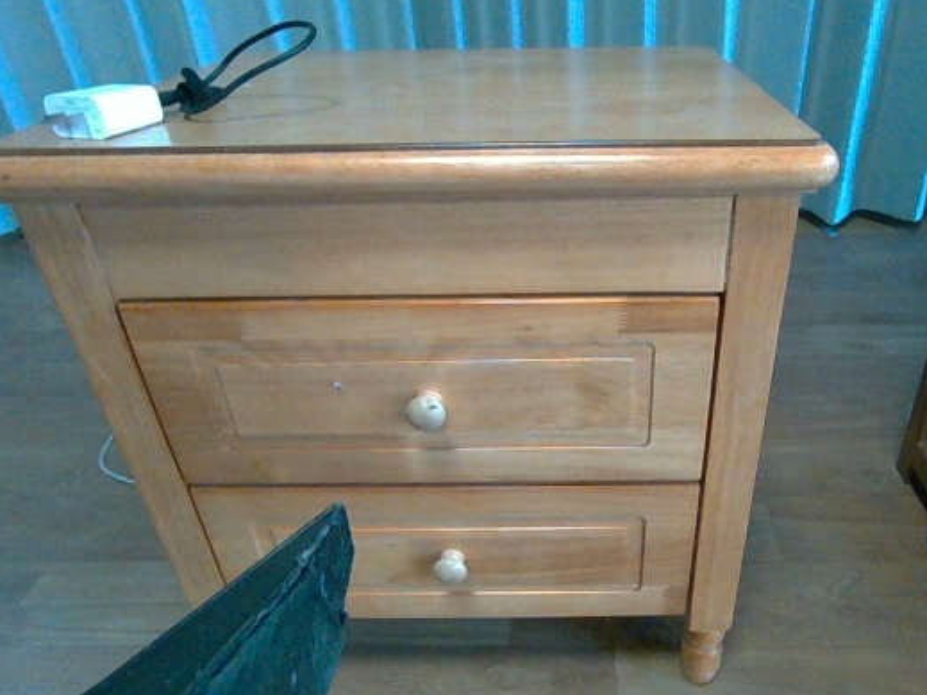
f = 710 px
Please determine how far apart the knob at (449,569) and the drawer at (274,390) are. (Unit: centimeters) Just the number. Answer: 18.6
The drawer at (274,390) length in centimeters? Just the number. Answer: 37.1
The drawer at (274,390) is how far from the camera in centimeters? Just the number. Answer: 46.8
